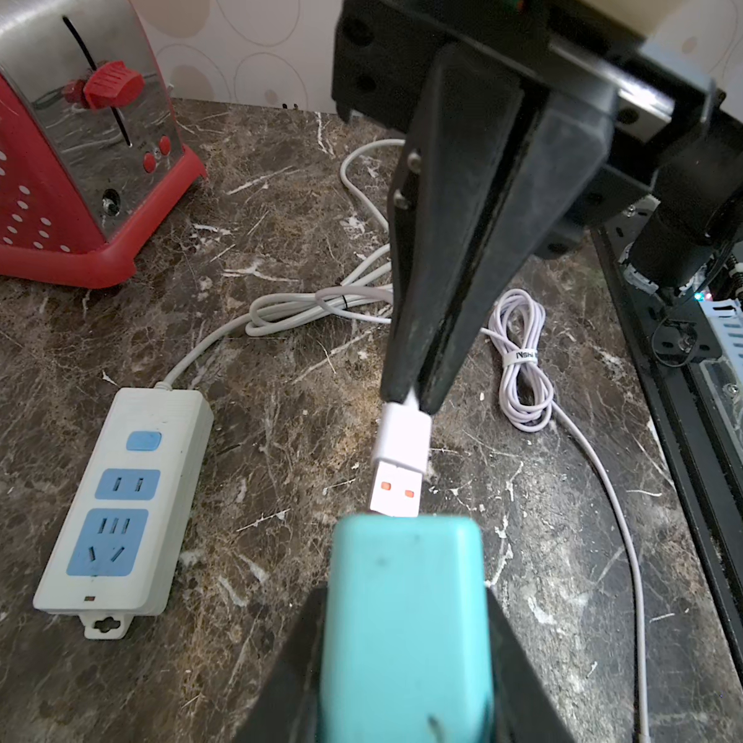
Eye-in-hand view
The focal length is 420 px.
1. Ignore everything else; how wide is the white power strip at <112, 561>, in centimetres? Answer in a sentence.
The white power strip at <112, 561> measures 6.5cm across.
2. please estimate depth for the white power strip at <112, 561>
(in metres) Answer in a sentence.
From the viewpoint of this photo, the white power strip at <112, 561> is 0.230m away.
